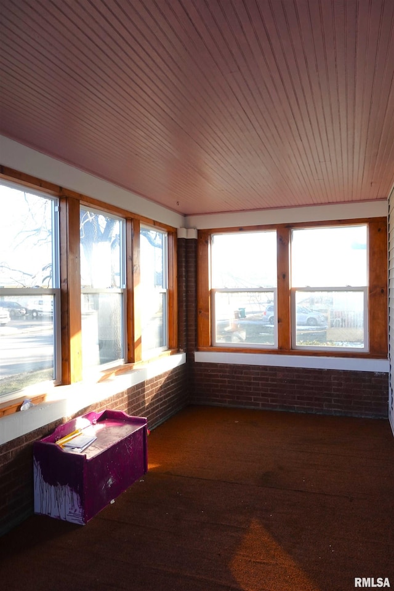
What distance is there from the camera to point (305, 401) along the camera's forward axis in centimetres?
581

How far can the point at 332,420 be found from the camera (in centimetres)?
545

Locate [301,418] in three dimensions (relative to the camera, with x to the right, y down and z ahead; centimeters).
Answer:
(137, 161, 558)

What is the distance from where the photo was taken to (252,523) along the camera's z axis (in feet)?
10.2

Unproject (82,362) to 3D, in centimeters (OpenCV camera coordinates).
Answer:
(-111, 66, 414)

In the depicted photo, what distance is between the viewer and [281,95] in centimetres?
262

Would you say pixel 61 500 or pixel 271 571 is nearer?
pixel 271 571

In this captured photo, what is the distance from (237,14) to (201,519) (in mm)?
3183

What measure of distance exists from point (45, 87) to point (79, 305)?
6.60 ft

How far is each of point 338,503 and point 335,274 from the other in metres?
3.19

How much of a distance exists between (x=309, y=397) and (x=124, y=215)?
343 centimetres

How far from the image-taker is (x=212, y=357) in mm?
6230

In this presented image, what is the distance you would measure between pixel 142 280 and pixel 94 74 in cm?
323

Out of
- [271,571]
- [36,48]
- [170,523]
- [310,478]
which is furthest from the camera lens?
[310,478]

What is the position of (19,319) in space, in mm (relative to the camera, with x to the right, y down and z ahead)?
(-1425, 195, 3410)

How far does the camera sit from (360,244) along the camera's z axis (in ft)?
18.7

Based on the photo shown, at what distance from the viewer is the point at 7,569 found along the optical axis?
2.62 metres

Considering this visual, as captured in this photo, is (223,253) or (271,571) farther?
(223,253)

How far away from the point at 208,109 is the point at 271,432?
3720 mm

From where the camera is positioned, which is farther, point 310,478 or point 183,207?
point 183,207

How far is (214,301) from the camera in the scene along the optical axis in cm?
638

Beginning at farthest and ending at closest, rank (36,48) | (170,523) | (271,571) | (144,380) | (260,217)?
(260,217) → (144,380) → (170,523) → (271,571) → (36,48)

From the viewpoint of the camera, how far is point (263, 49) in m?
2.12
